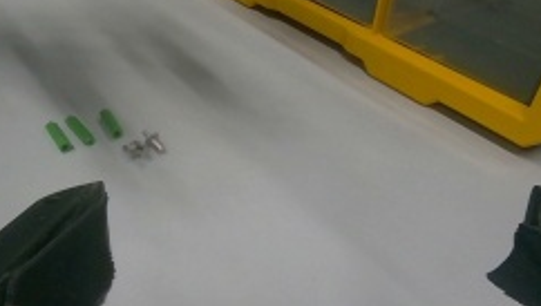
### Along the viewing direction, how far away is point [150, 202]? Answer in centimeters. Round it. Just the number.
24

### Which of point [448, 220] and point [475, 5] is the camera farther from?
point [475, 5]

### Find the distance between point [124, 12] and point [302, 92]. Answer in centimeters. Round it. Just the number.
18

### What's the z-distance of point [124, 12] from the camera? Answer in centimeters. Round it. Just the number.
41

